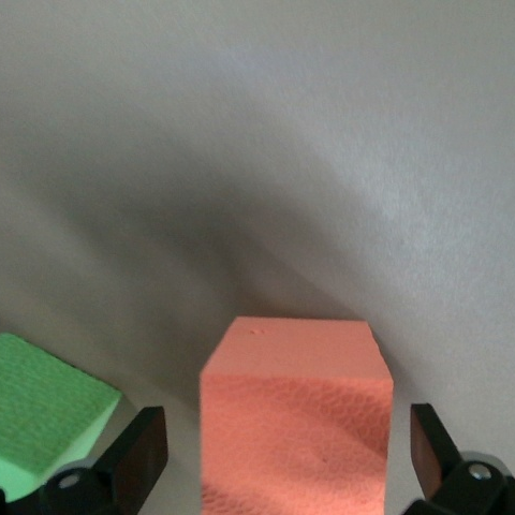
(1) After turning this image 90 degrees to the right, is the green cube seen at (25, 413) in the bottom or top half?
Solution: top
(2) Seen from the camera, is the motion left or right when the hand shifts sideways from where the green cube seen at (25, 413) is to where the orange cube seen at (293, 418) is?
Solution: right
